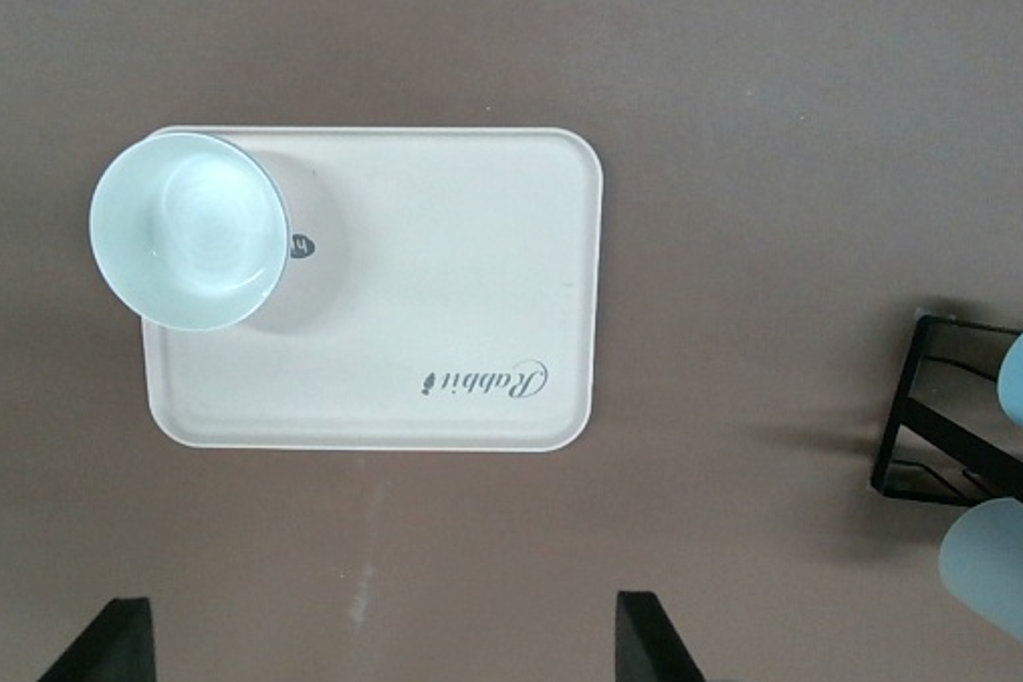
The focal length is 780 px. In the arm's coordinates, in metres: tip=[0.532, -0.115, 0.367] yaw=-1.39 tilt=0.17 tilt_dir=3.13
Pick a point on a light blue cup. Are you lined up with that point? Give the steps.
Light blue cup: at (186, 212)
Spot straight below the gripper: (440, 267)
Error right in the picture: about -0.161 m
Error up in the picture: about 0.040 m
Picture right, in the arm's axes = (cos(yaw), sin(yaw)) = (cos(-1.39), sin(-1.39)) = (0.180, -0.984)
Picture up, in the arm's axes = (-sin(yaw), cos(yaw)) = (0.984, 0.180)
Move = error right * picture right + error up * picture up = -0.161 * (0.180, -0.984) + 0.040 * (0.984, 0.180) = (0.010, 0.166) m
New position = tip + move = (0.532, -0.115) + (0.010, 0.166) = (0.542, 0.051) m
Length of the move = sqrt(0.010^2 + 0.166^2) = 0.166 m
Lined up (within 0.02 m)? 0.166 >= 0.02, so no
